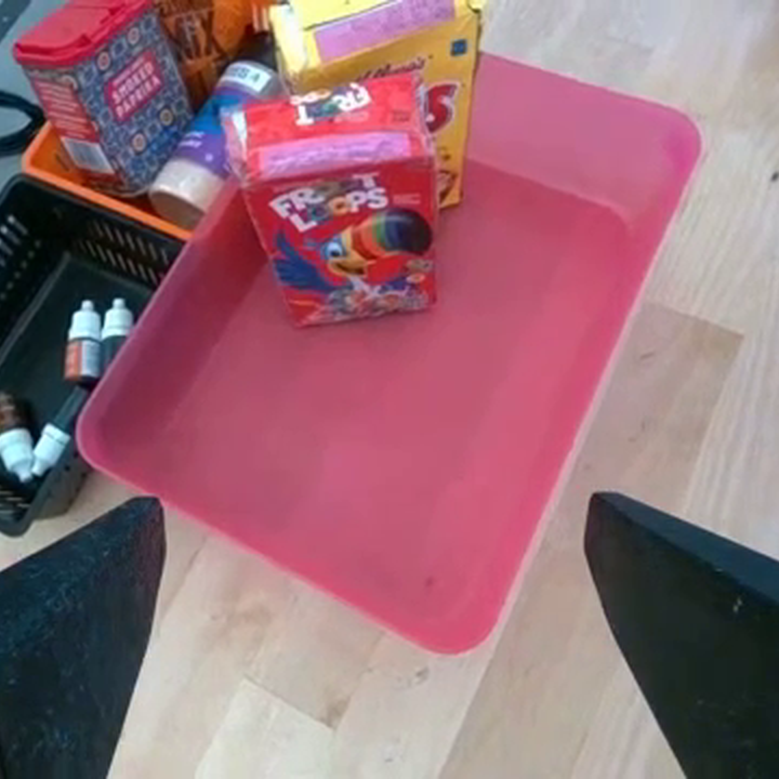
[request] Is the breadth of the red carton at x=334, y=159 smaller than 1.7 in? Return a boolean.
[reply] false
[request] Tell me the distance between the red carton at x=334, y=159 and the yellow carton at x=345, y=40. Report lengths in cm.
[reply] 5.4 cm
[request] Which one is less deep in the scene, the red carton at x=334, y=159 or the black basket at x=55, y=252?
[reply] the red carton
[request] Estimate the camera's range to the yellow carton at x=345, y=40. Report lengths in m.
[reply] 0.264 m
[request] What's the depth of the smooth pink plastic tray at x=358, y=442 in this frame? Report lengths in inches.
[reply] 13.5 in
